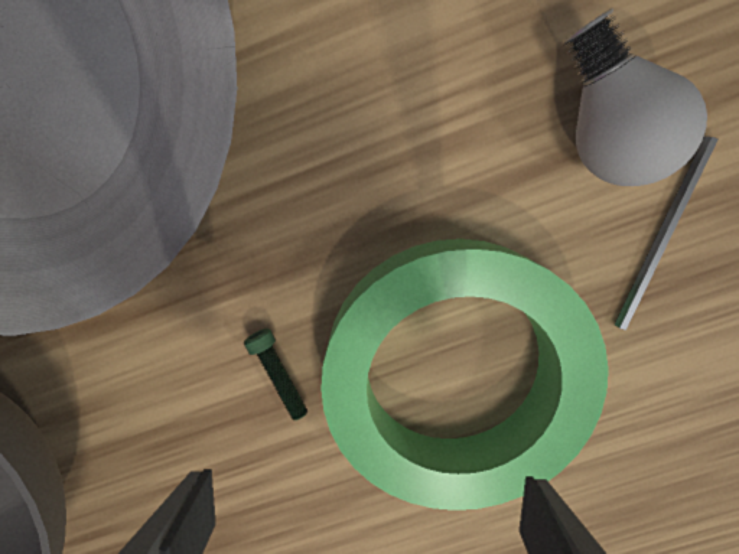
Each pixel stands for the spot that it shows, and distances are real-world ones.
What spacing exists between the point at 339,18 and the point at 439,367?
145mm

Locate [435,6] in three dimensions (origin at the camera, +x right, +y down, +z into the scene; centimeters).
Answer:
(2.4, -9.8, 15.8)

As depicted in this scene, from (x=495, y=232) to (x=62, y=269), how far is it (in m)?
0.171

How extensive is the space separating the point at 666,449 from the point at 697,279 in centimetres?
8.2

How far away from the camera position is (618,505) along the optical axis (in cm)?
21.0

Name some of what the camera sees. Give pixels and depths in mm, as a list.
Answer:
- bulb (632, 110): 134 mm
- bolt (276, 371): 183 mm

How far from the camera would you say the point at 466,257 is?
156 mm

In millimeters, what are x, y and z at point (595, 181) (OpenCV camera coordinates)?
(90, -38, 173)

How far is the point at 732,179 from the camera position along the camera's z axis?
6.79 inches

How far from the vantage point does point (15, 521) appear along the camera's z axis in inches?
8.09

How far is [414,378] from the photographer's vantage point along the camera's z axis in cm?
19.3

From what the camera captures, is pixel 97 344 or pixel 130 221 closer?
pixel 130 221

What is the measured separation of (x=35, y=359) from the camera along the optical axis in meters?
0.191

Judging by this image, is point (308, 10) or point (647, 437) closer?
point (308, 10)

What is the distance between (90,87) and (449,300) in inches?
6.34

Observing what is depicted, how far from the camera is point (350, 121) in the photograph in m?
0.167

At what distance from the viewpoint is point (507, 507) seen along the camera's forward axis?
0.689 feet

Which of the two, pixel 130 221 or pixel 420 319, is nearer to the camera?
pixel 130 221
